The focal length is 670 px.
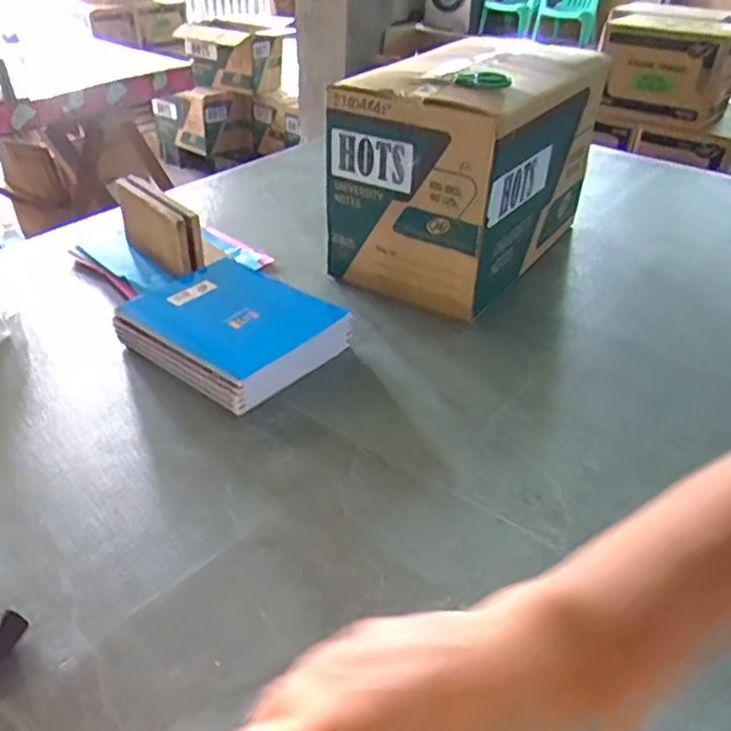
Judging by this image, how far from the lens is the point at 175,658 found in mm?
556

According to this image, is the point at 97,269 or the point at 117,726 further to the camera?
the point at 97,269

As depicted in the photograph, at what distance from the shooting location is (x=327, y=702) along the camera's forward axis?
200 mm

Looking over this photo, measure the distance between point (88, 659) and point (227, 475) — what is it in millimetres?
233

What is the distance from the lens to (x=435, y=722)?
18.9 centimetres

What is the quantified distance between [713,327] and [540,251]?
307 millimetres

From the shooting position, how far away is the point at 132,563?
63.9 cm

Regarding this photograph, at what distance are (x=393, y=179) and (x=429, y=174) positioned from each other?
0.200 ft

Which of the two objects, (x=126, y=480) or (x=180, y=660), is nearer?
(x=180, y=660)

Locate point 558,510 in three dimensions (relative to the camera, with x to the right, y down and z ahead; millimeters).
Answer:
(203, 152, 703)

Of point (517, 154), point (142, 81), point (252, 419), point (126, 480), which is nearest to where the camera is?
point (126, 480)

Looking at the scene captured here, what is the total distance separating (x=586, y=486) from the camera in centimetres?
72.5

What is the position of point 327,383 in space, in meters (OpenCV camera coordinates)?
(-0.049, 0.024, 0.862)

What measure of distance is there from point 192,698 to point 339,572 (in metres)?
0.165

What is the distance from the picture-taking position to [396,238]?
999mm

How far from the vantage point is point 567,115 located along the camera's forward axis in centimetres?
99.7

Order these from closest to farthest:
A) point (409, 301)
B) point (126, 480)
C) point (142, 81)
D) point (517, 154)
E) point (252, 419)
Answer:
point (126, 480), point (252, 419), point (517, 154), point (409, 301), point (142, 81)

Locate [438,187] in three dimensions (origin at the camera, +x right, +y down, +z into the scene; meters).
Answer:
(0.099, -0.244, 0.917)

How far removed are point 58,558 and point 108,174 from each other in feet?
7.487

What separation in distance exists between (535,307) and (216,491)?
57.4 centimetres

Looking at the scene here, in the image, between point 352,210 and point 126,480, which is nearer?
point 126,480

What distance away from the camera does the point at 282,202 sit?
140.8cm

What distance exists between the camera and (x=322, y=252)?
1.158 metres
